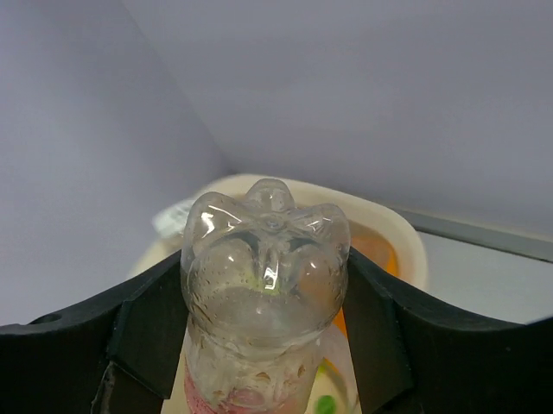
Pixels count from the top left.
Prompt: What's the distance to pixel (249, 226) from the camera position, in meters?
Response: 0.117 meters, roughly.

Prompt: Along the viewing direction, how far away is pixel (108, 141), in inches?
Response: Roughly 19.9 inches.

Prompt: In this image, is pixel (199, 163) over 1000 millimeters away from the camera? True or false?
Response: False

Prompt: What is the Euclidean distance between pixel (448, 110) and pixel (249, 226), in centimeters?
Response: Approximately 32.6 centimeters.

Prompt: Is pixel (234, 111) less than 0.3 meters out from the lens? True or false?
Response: False

